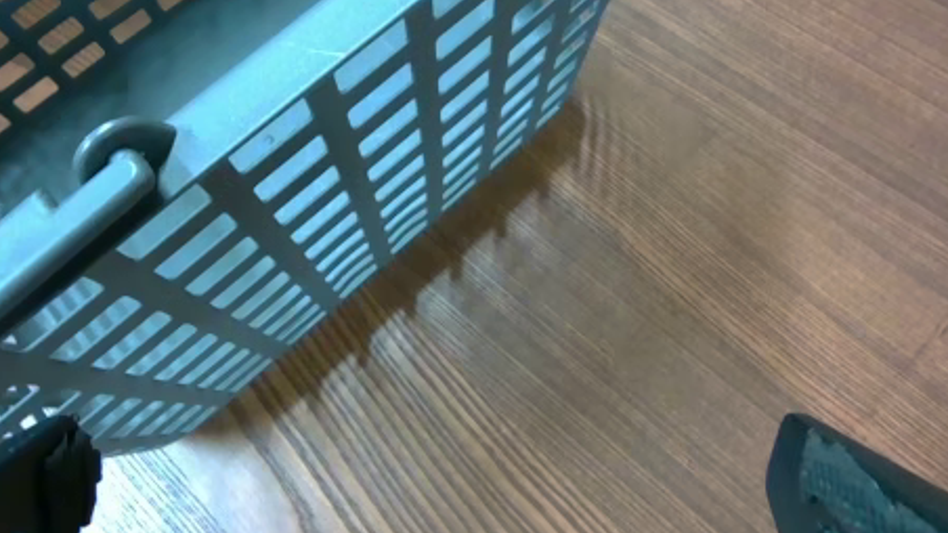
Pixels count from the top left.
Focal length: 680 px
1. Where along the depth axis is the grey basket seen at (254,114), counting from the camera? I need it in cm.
around 14.4 centimetres
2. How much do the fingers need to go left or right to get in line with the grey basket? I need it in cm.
left by 3.7 centimetres
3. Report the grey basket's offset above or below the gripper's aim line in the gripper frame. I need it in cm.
up by 2.8 centimetres
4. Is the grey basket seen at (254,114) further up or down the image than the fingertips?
up
